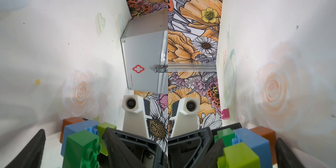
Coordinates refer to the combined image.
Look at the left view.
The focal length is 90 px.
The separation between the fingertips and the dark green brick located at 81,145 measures 0.016 meters.
